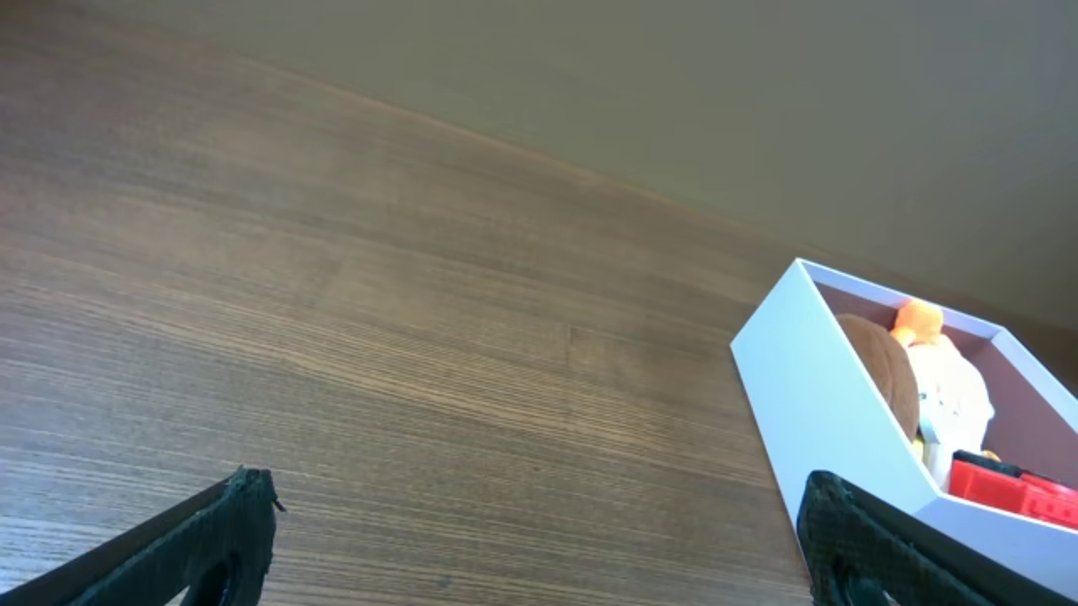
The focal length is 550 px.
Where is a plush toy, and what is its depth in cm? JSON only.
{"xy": [881, 354], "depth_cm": 32.8}
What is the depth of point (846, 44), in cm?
54.1
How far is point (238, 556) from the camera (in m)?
0.084
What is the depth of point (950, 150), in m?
0.607
